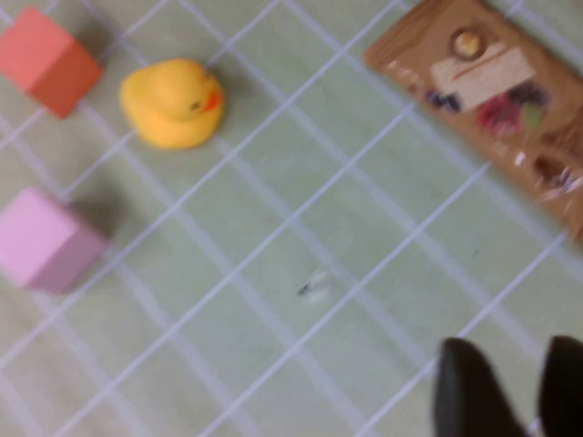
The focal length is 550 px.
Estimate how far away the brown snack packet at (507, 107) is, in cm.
26.3
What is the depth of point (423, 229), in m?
0.269
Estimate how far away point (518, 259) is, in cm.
26.2
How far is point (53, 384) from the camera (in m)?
0.273
